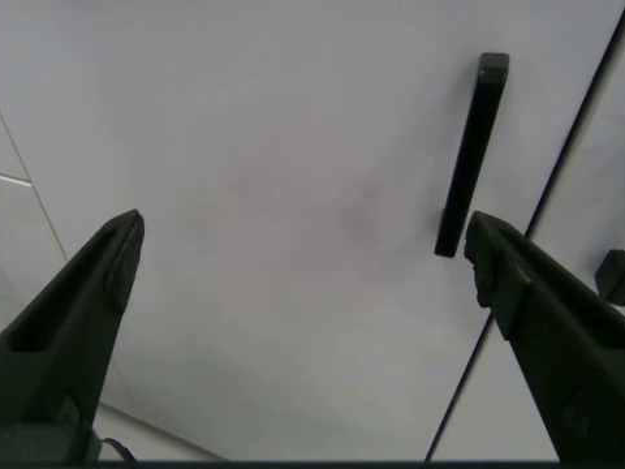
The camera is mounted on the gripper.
Has the point at column 125, row 183 got more than 7 inches of space between it and the camera? Write 1 for yes and 0 for no.
1
Give the depth of the point at column 297, row 297 relative to the camera. (in inches) A rough figure will do. Digits only.
13
Which is at less depth: the point at column 576, row 427 or the point at column 473, row 396?
point at column 576, row 427
How big is the depth gap between the point at column 190, row 360 and the point at column 47, row 371 in inches? A rough figure will do. Digits only.
15
Estimate the camera's range to the point at column 537, row 42. (in inches) A rough figure will do. Digits only.
7
What distance separates the point at column 190, row 360 from the point at column 47, row 371 in inches? A rough figure will do. Digits only.
16
